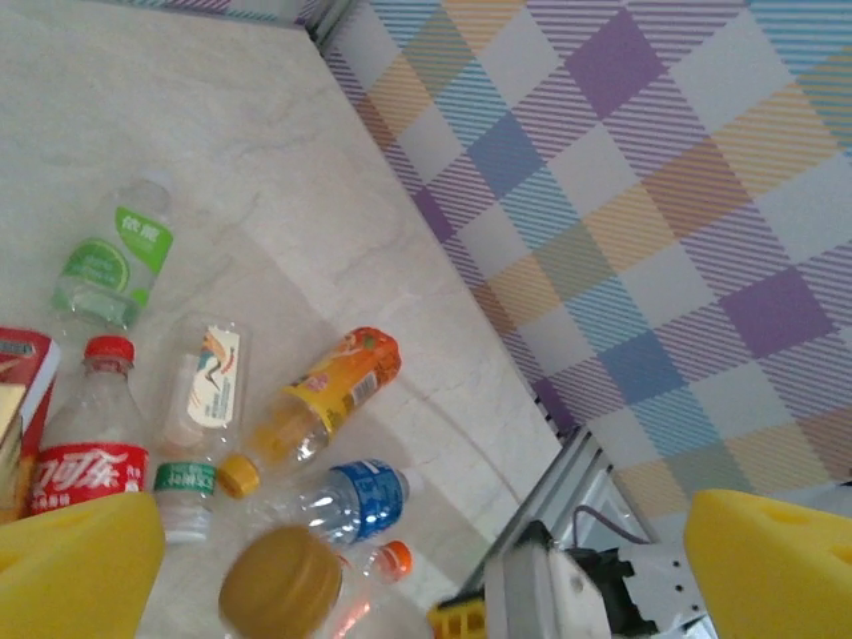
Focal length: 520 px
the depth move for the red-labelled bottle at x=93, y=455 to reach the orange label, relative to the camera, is farther
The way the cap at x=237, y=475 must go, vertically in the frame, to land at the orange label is up.
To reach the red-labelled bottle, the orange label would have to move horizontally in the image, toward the left.
